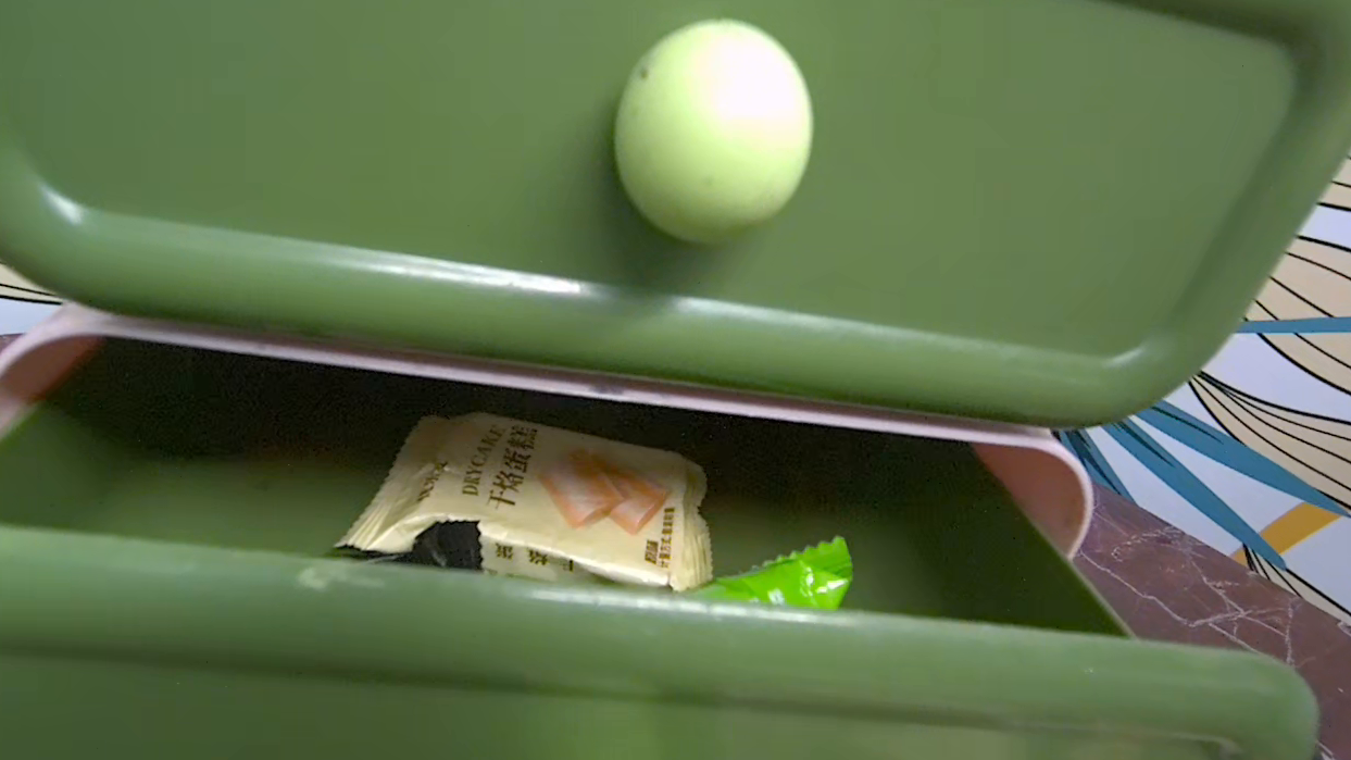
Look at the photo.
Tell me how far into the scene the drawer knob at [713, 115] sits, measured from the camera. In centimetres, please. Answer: 8.2 centimetres
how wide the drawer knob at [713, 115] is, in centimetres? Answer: 2.3 centimetres
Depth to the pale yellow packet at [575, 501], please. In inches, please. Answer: 6.0 inches
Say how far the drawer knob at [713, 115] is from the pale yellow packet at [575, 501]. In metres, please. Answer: 0.087 metres
